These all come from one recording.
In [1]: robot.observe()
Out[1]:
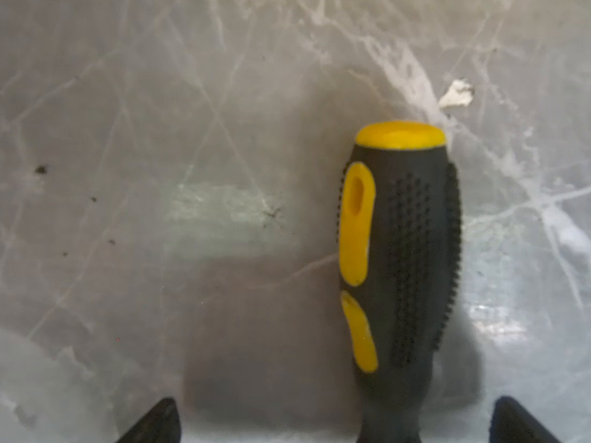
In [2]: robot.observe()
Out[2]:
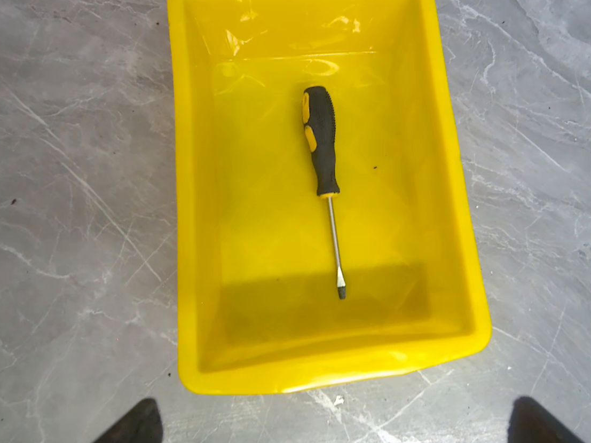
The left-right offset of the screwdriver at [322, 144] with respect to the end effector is 1.2cm to the left.
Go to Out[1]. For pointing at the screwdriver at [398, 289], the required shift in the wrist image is up.
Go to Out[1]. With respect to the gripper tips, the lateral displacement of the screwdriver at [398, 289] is 1.2cm to the right.
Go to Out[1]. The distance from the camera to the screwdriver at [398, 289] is 7.2cm.
